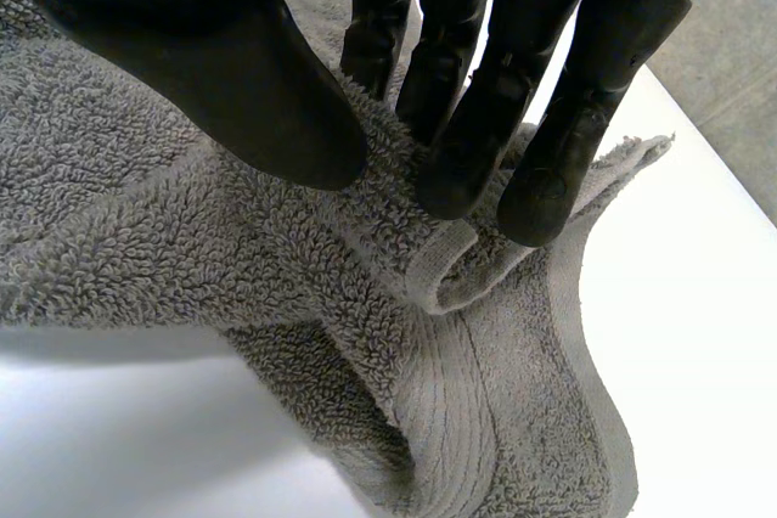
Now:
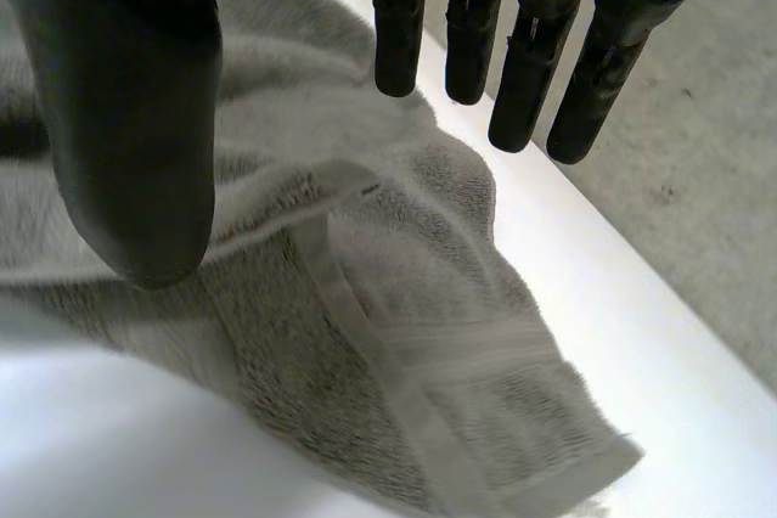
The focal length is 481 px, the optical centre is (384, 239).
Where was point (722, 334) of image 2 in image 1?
out of view
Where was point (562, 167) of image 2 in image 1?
[743, 180]
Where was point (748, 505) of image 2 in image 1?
out of view
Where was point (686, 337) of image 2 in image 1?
out of view
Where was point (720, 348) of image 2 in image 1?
out of view
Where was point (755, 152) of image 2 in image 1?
out of view
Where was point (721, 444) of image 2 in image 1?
out of view
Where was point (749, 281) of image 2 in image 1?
out of view
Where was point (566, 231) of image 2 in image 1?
[743, 251]
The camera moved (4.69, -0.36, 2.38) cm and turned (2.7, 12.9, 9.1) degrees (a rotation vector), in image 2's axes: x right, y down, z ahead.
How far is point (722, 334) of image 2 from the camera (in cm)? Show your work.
In image 1: out of view, so can't triangulate
Depth ≈ 56.1 cm
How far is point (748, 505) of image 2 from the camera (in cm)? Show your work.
In image 1: out of view, so can't triangulate
Depth ≈ 33.9 cm
